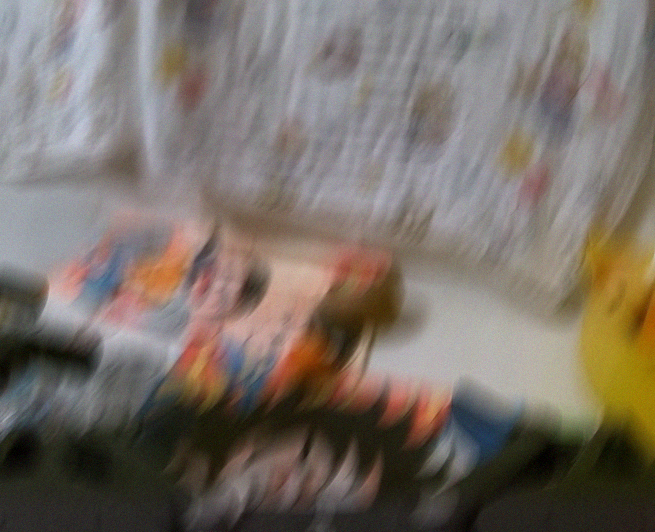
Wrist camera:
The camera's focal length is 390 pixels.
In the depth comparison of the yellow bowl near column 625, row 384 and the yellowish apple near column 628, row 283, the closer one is the yellow bowl.
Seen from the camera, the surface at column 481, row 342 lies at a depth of 320 millimetres.
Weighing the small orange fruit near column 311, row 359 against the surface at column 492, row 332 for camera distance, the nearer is the small orange fruit near column 311, row 359.
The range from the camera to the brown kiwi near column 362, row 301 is 309 millimetres.
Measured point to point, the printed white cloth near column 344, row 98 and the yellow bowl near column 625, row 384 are 306 millimetres apart.
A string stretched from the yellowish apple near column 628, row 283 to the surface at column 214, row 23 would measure 400 millimetres.
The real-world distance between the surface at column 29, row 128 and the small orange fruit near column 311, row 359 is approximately 552 millimetres.
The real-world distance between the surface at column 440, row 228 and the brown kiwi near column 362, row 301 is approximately 96 millimetres.
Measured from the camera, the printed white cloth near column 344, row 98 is 307 millimetres away.
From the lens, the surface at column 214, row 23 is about 285 millimetres away.
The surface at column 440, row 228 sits 330 millimetres from the camera.
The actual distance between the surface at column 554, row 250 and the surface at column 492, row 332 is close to 95 millimetres.
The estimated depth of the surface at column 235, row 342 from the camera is 309 millimetres.
